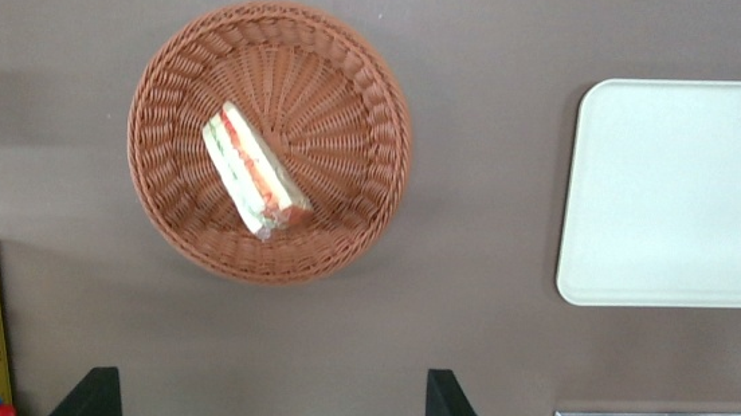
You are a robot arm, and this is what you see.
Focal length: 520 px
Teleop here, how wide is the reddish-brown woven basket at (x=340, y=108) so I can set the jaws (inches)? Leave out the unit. 11.5
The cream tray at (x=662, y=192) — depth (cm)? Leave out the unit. 59.9
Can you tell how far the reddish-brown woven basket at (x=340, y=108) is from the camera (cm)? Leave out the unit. 57.1
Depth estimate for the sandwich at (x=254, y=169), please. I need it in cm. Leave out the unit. 50.4
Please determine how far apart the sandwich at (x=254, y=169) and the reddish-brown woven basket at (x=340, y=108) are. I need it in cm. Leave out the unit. 13.1
